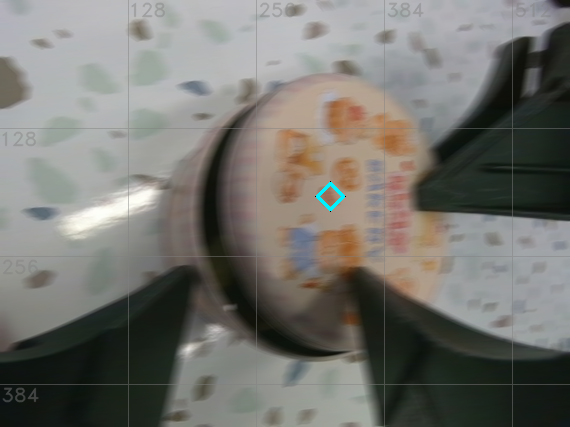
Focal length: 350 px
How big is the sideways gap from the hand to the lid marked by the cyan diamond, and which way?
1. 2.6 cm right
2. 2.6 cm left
1
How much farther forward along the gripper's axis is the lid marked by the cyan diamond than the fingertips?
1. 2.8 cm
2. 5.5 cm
1
